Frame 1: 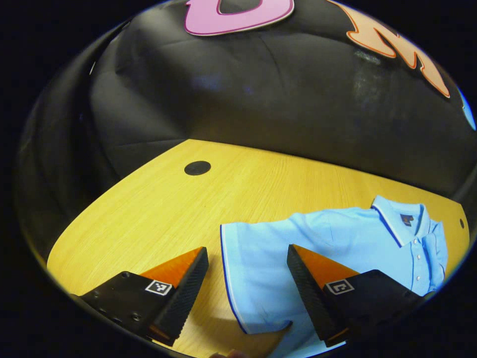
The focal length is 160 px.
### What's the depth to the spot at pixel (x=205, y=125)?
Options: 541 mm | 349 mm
349 mm

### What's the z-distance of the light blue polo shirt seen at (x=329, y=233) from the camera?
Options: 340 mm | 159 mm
159 mm

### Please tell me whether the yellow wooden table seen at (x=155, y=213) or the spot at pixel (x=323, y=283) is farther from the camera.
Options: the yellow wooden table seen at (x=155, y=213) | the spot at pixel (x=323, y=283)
the yellow wooden table seen at (x=155, y=213)

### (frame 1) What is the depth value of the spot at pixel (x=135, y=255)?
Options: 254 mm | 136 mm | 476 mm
136 mm

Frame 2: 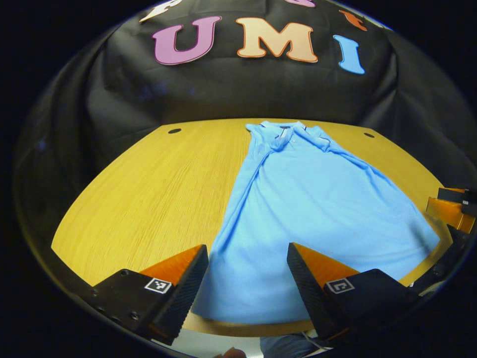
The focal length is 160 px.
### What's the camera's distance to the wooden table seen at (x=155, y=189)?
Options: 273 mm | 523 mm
273 mm

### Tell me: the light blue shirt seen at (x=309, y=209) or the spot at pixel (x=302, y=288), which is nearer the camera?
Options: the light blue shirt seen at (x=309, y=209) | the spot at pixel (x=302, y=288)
the spot at pixel (x=302, y=288)

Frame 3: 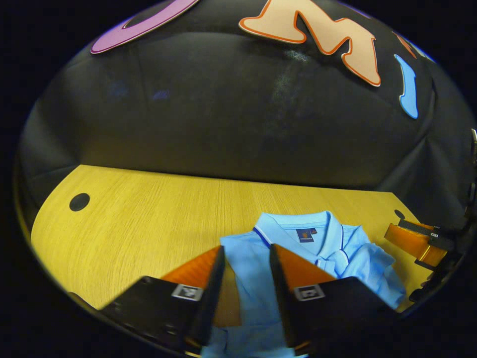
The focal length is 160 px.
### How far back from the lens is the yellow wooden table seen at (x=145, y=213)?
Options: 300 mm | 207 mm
207 mm

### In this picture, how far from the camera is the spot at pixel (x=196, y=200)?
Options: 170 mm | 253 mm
253 mm

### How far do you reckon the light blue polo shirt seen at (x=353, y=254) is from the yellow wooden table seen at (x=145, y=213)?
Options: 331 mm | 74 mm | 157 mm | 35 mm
331 mm

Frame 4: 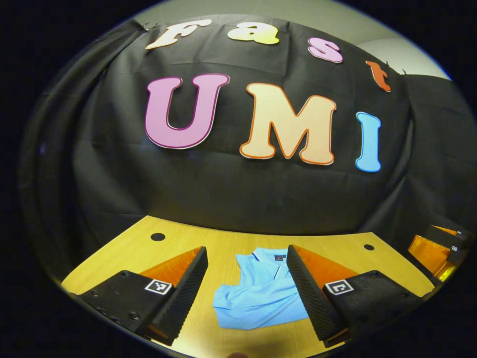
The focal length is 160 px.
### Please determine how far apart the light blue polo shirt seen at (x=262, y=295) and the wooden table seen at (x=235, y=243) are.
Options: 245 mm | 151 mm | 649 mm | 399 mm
245 mm

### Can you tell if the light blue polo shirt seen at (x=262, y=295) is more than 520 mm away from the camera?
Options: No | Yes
No

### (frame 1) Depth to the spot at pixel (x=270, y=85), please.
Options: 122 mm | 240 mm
240 mm

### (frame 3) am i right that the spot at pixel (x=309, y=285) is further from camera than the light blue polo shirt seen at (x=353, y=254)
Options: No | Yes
No

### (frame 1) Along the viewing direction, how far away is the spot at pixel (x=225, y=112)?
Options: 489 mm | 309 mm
309 mm

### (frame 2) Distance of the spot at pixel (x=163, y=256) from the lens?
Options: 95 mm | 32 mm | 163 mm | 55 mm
163 mm

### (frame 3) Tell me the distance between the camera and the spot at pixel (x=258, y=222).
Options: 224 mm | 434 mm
224 mm

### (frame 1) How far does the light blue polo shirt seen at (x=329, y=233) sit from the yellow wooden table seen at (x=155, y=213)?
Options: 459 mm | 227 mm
227 mm

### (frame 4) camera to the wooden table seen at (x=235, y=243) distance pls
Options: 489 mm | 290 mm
489 mm

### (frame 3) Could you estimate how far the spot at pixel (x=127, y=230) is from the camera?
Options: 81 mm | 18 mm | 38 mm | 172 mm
172 mm

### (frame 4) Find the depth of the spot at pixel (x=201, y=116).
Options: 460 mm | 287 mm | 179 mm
460 mm

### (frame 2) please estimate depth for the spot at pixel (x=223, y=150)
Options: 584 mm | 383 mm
383 mm

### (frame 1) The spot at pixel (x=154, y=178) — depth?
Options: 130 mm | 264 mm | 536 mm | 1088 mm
264 mm

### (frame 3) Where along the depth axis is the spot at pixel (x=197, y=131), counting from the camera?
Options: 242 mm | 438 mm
242 mm

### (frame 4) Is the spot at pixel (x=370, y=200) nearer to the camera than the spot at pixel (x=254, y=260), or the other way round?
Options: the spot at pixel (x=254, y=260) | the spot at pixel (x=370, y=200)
the spot at pixel (x=254, y=260)

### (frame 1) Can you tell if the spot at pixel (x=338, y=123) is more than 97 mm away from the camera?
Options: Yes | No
Yes

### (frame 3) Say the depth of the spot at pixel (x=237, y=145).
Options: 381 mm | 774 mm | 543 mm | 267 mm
267 mm

